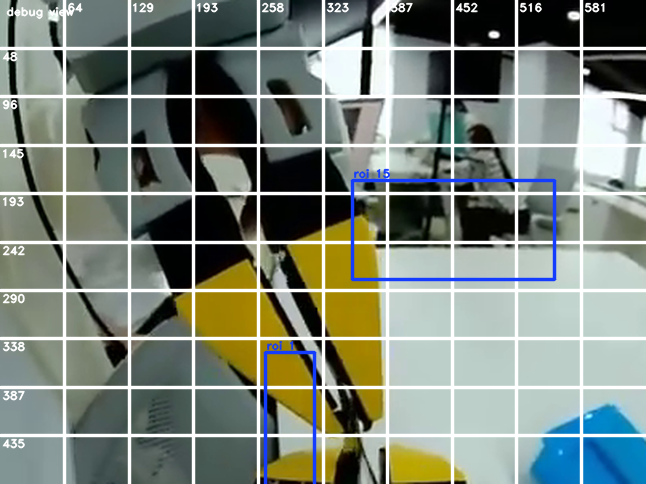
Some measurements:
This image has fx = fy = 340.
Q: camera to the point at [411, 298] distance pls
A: It's roughly 57.2 centimeters from the lens.
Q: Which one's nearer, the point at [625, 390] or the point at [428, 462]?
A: The point at [428, 462], I think.
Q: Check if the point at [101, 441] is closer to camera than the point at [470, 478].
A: Yes.
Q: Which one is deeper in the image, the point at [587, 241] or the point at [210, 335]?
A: The more distant is the point at [587, 241].
